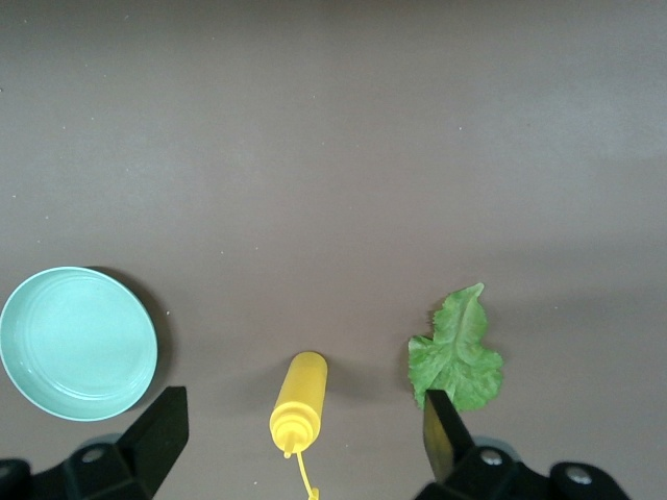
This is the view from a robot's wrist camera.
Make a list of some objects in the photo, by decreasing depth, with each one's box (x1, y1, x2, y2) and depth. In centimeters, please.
turquoise plate: [0, 267, 157, 421], 51.2 cm
green lettuce leaf: [409, 283, 503, 411], 48.6 cm
yellow squeeze bottle: [270, 352, 327, 500], 36.2 cm

